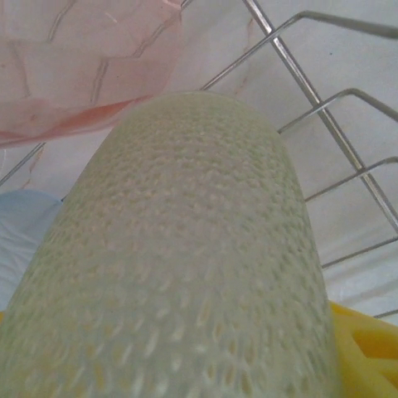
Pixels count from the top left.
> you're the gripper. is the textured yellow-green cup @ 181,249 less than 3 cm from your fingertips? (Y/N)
N
